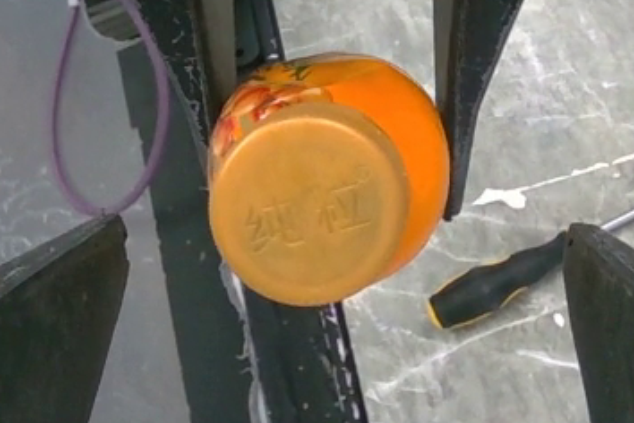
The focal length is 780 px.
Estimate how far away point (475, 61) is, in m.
0.202
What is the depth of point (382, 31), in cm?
55.1
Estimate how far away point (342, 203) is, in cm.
15.2
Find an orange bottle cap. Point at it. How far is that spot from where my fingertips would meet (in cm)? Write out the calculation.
Where the fingertips would meet: at (340, 239), depth: about 14.9 cm
Orange bottle cap: at (310, 181), depth: about 15.2 cm
Ahead = object depth - fingertip depth = 15.2 - 14.9 = 0.3 cm
Right of the fingertips: about -0.6 cm
Down from the fingertips: about -1.1 cm
Straight-line distance = sqrt(ahead^2 + right^2 + down^2) = sqrt(0.3^2 + (-0.6)^2 + (-1.1)^2) = 1.3 cm
